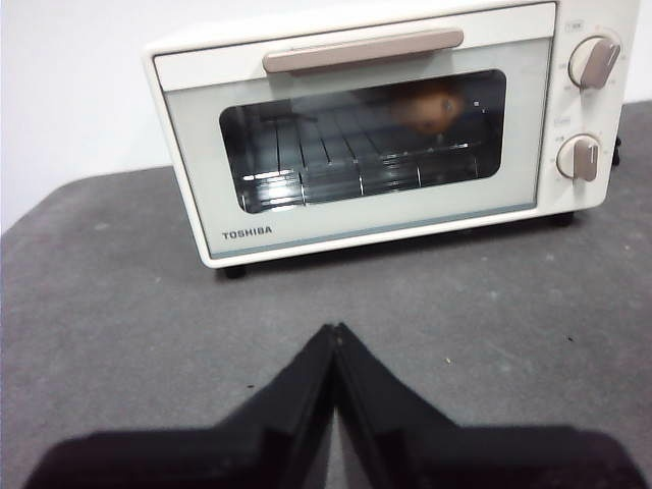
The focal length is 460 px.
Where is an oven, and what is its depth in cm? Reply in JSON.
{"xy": [356, 224], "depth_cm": 40.1}
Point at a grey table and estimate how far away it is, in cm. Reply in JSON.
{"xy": [122, 306], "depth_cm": 41.3}
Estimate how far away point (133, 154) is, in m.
0.757
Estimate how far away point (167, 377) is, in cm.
32.7
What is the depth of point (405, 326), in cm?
34.5
